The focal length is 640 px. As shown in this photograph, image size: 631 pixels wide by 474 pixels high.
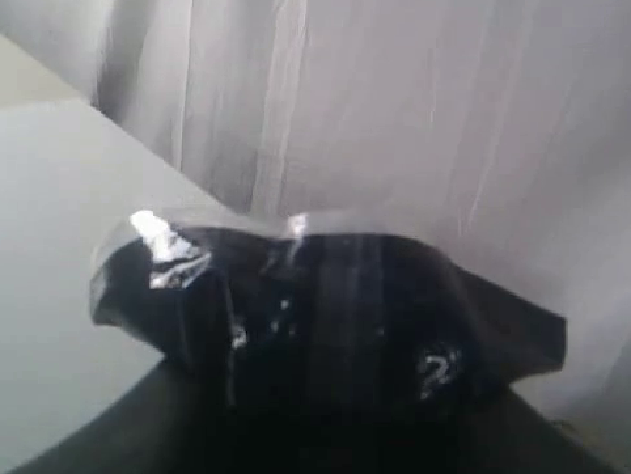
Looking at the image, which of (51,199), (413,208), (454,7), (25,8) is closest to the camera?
(454,7)

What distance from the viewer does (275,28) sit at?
719mm

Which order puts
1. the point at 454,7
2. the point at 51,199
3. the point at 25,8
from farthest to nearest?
the point at 25,8 > the point at 51,199 > the point at 454,7

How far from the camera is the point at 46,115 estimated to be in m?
1.05

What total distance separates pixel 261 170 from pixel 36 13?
0.50 meters

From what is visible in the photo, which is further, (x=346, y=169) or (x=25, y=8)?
(x=25, y=8)

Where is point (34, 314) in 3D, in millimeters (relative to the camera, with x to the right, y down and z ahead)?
(-291, 80, 690)

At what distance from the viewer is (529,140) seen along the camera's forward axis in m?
0.59

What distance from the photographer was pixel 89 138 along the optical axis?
1013 millimetres

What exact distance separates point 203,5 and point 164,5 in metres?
0.08

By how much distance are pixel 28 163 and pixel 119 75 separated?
0.18 meters

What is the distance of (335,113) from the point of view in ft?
2.35

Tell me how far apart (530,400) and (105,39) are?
749 millimetres

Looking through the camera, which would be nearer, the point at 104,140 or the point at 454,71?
the point at 454,71

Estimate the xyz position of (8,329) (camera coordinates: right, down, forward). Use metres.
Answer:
(-0.307, 0.091, 0.668)

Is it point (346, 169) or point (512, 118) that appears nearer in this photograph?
point (512, 118)

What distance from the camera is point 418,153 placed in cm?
67.5

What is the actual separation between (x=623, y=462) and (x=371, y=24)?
0.52m

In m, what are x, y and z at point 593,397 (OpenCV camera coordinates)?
(0.287, 0.164, 0.678)

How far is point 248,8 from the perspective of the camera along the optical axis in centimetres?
73.4

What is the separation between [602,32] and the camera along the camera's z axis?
19.91 inches

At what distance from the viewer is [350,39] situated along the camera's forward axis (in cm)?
66.2

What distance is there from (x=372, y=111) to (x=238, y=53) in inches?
7.88
